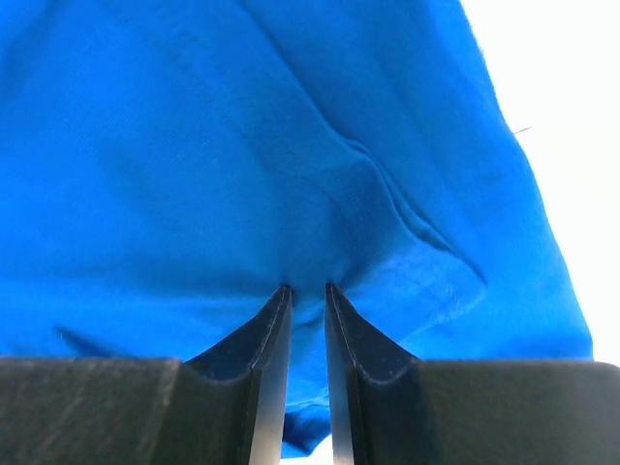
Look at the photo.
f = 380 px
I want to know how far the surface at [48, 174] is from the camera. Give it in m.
approx. 0.109 m
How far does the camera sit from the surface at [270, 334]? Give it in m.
approx. 0.088 m
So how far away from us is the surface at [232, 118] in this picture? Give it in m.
approx. 0.105 m
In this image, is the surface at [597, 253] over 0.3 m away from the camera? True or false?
false
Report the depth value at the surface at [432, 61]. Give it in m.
approx. 0.097 m
